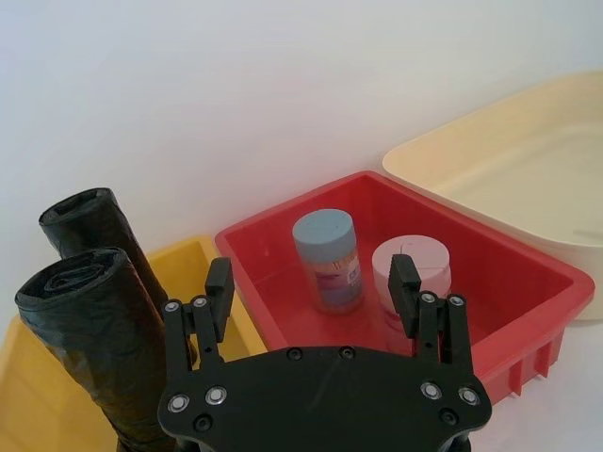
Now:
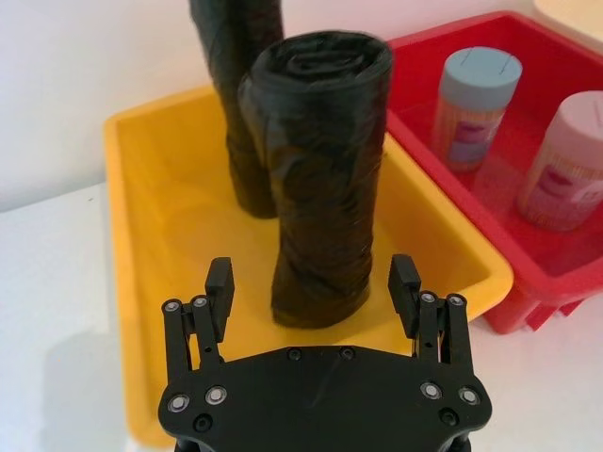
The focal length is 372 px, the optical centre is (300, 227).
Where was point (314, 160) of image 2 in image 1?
[77, 353]
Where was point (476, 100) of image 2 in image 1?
[319, 255]
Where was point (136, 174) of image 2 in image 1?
[37, 361]
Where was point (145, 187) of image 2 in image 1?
[50, 371]
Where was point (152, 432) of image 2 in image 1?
out of view
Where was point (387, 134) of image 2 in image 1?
[239, 297]
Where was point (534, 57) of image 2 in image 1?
[391, 205]
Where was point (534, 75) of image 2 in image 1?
[396, 219]
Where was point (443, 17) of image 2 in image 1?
[319, 183]
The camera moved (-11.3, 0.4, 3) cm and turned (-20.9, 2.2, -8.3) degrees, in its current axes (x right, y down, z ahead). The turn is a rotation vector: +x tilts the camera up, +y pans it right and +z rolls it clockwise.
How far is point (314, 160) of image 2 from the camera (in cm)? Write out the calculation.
Same point in image 1: (77, 353)
Lens distortion: small
With the camera's turn undone = (77, 353) rotated by (20.9, -2.2, 8.3) degrees = (60, 181)
Parallax in x = 60 - 314 = -254 px
Pixels from centre = 60 - 300 = -240 px
Depth = (focal length * move right - pixels from centre * move ahead) / parallax = (372 * (-11.3) - (-240) * 3) / (-254) = (-4203.6 - (-720)) / (-254) = -3483.6 / (-254) = 13.7 cm
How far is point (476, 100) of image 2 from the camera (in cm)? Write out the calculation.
Same point in image 1: (319, 255)
Lens distortion: small
With the camera's turn undone = (319, 255) rotated by (20.9, -2.2, 8.3) degrees = (311, 118)
Parallax in x = 311 - 476 = -165 px
Pixels from centre = 311 - 300 = 11 px
Depth = (focal length * move right - pixels from centre * move ahead) / parallax = (372 * (-11.3) - 11 * 3) / (-165) = (-4203.6 - 33) / (-165) = -4236.6 / (-165) = 25.7 cm
